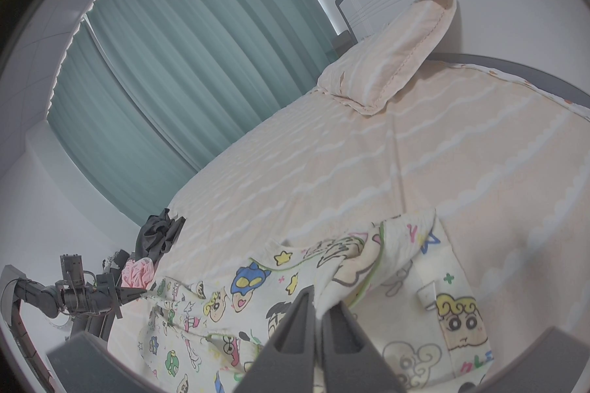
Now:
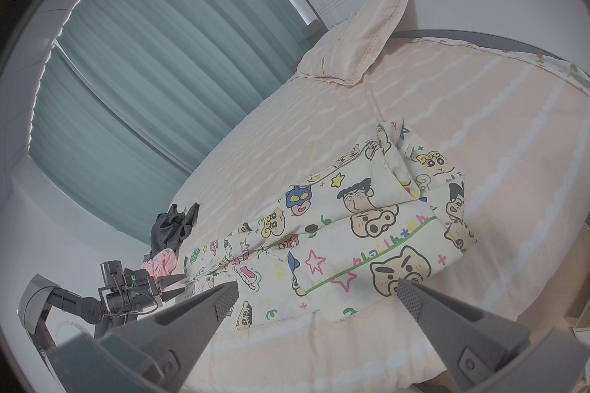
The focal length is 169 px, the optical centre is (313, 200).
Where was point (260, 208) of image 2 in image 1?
[222, 267]
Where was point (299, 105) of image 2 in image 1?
[305, 128]
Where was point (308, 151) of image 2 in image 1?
[290, 208]
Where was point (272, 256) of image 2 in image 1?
[212, 349]
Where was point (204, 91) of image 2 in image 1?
[221, 91]
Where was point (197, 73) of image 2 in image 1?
[217, 72]
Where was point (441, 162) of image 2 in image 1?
[472, 325]
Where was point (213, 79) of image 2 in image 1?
[232, 80]
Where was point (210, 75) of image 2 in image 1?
[230, 75]
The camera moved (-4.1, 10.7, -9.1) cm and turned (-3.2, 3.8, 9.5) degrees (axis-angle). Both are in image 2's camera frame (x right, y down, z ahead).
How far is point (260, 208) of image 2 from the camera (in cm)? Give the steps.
Match in image 1: (222, 267)
Lens distortion: too large to triangulate
Depth by eye ≈ 34.1 cm
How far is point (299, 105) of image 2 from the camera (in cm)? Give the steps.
Match in image 1: (305, 128)
Lens distortion: too large to triangulate
Depth by eye ≈ 55.0 cm
